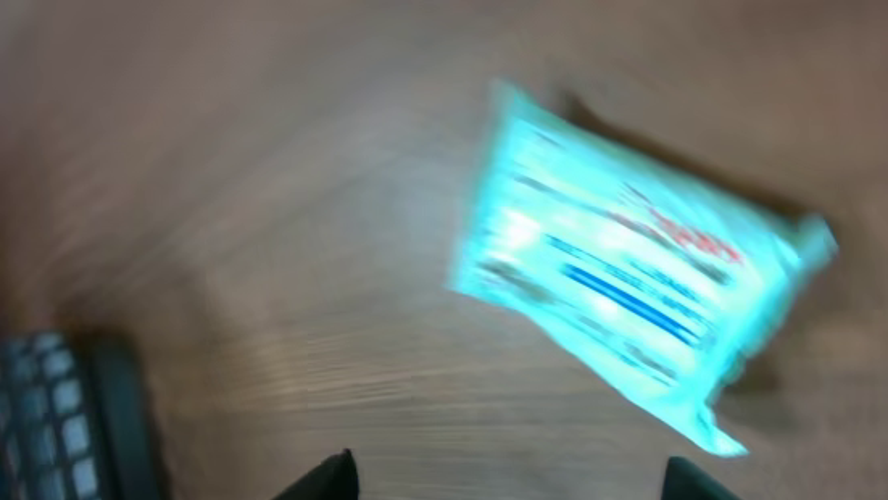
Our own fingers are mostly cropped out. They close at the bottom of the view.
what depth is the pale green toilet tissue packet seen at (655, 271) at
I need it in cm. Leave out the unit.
16.1
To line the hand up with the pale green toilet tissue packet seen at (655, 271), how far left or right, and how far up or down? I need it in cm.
right: 4.5 / up: 0.9
